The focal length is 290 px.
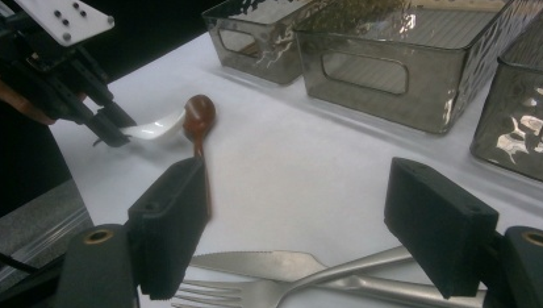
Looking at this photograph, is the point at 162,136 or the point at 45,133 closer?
the point at 162,136

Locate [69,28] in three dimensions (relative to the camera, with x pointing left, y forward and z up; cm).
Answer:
(17.0, 23.8, 10.5)

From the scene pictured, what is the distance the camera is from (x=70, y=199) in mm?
1258

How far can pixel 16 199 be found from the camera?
1212 millimetres

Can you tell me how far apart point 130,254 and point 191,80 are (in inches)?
15.70

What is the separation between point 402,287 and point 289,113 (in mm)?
199

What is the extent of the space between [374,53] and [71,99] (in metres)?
0.276

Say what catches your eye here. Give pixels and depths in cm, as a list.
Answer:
- fork (268, 291): 17.3 cm

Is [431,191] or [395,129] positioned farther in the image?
[395,129]

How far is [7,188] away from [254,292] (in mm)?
1473

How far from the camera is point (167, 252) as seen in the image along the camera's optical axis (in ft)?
0.222

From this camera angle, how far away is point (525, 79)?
158 millimetres

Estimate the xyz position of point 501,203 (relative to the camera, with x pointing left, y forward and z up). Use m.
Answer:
(-0.150, 0.185, -0.032)

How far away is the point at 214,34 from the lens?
1.306 ft

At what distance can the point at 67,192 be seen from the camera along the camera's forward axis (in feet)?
4.244

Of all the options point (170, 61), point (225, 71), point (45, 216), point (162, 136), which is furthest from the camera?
point (45, 216)

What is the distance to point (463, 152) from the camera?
22.1cm

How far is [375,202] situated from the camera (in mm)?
208
